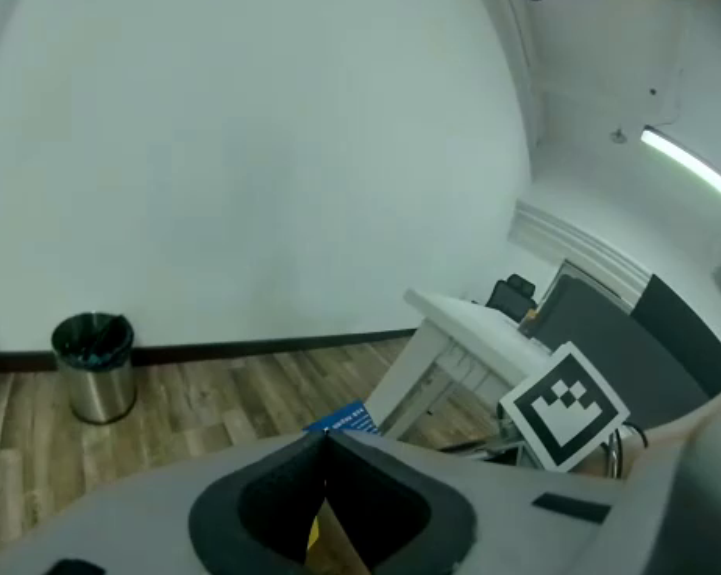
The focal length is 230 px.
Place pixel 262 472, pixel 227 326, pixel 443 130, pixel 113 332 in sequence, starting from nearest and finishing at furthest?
1. pixel 262 472
2. pixel 113 332
3. pixel 227 326
4. pixel 443 130

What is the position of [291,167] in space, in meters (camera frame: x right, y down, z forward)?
(-0.244, -0.451, 0.807)

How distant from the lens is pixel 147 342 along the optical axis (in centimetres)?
67.1

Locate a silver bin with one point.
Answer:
(92, 365)

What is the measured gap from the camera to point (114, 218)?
462 mm

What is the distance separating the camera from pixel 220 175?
65.0 cm

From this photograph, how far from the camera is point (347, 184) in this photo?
1019 millimetres

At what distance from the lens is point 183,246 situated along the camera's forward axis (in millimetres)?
659

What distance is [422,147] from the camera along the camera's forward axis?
122.5cm

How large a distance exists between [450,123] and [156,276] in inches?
66.67

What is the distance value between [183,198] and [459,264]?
238.4 centimetres

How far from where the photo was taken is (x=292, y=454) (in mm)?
72

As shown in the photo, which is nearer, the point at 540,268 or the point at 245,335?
the point at 245,335

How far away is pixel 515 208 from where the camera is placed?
2998 mm

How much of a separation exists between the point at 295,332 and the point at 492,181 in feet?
7.206

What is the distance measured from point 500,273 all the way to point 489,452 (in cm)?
395.4

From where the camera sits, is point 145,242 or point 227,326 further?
point 227,326

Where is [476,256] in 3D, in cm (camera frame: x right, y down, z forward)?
(135.0, -37.6, 266.7)
